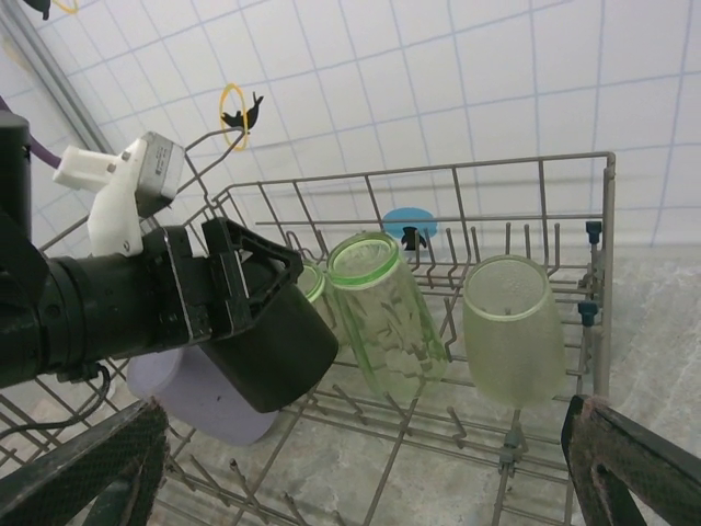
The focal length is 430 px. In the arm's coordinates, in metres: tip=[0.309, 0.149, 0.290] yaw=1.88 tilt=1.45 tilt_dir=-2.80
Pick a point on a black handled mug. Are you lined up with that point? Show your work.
Black handled mug: pixel (271, 343)
Going straight down, the gripper lands: below the image
Gap right in the image ~ -0.089 m
Gap up in the image ~ 0.142 m
Image right, in the arm's axes = (cos(yaw), sin(yaw)) = (cos(1.88), sin(1.88)) = (-0.304, 0.953)
Image up, in the arm's axes = (-sin(yaw), cos(yaw)) = (-0.953, -0.304)
Move = gap right * image right + gap up * image up = -0.089 * (-0.304, 0.953) + 0.142 * (-0.953, -0.304) = (-0.108, -0.128) m
New position = tip + move = (0.309, 0.149) + (-0.108, -0.128) = (0.201, 0.021) m
Length of the move = sqrt((-0.108)**2 + (-0.128)**2) = 0.167 m
Lined up (within 0.02 m)? 0.167 >= 0.02, so no
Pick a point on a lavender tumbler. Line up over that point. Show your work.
Lavender tumbler: pixel (187, 398)
Going straight down, the gripper lands: below the image
Gap right in the image ~ -0.189 m
Gap up in the image ~ 0.163 m
Image right, in the arm's axes = (cos(yaw), sin(yaw)) = (cos(1.88), sin(1.88)) = (-0.304, 0.953)
Image up, in the arm's axes = (-sin(yaw), cos(yaw)) = (-0.953, -0.304)
Move = gap right * image right + gap up * image up = -0.189 * (-0.304, 0.953) + 0.163 * (-0.953, -0.304) = (-0.098, -0.230) m
New position = tip + move = (0.309, 0.149) + (-0.098, -0.230) = (0.211, -0.081) m
Length of the move = sqrt((-0.098)**2 + (-0.230)**2) = 0.250 m
Lined up before the move (within 0.02 m)? 0.250 >= 0.02, so no
